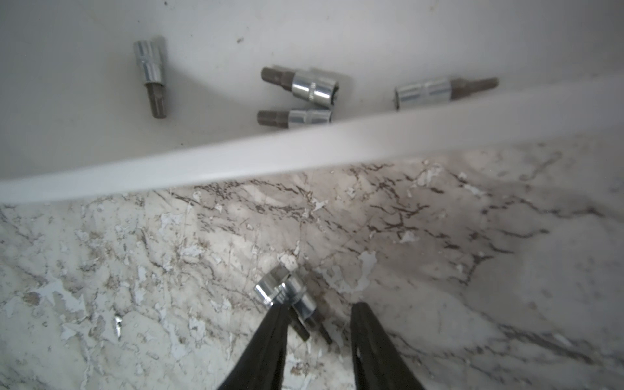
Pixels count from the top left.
Which object, the spot at [430, 273] or the spot at [62, 328], has more distance to the camera?
Answer:
The spot at [62, 328]
What depth does the camera see the spot at [380, 50] at?
Answer:
8.7 centimetres
Would you say the spot at [288, 35] or the spot at [103, 81] is farther from the camera?
Answer:
The spot at [103, 81]
When you look at this picture and think about how far things are from the camera, which would you say is nearer, the spot at [163, 29] or the spot at [541, 360]?
Answer:
The spot at [541, 360]
